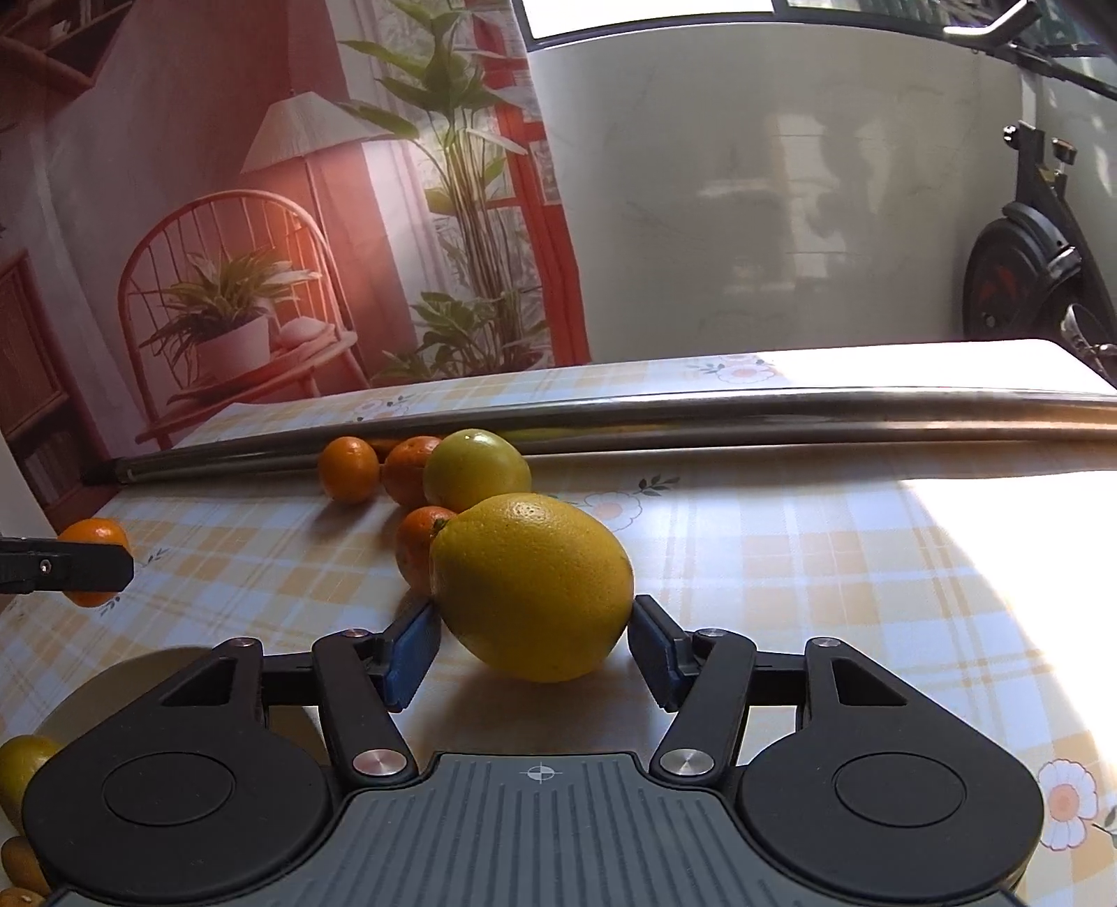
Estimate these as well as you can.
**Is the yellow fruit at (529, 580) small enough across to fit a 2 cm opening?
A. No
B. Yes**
A

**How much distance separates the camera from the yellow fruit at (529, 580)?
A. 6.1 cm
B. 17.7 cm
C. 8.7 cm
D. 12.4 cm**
D

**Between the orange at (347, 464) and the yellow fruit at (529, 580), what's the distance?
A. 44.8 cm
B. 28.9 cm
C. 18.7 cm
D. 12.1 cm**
C

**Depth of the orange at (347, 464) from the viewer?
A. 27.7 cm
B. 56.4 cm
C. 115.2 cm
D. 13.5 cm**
A

